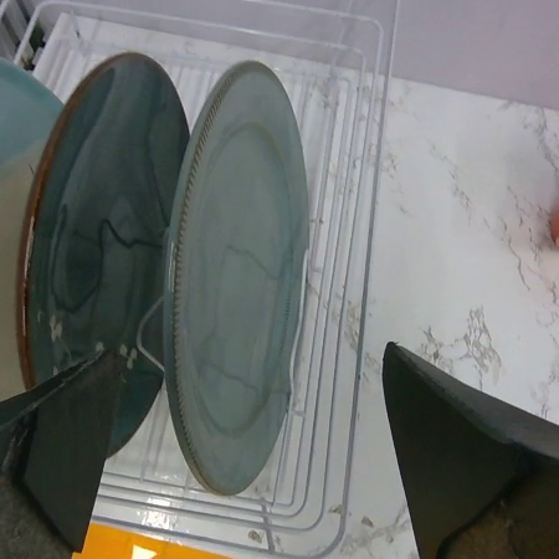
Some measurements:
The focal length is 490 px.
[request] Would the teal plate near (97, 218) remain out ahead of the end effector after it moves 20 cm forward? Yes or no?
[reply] no
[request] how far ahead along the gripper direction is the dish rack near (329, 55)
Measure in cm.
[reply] approximately 38.9 cm
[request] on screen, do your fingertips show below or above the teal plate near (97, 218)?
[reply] below
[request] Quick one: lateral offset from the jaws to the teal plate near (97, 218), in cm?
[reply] left 6.8 cm
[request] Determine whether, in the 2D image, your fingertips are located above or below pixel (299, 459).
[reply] above
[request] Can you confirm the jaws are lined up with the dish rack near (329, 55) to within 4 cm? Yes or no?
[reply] no
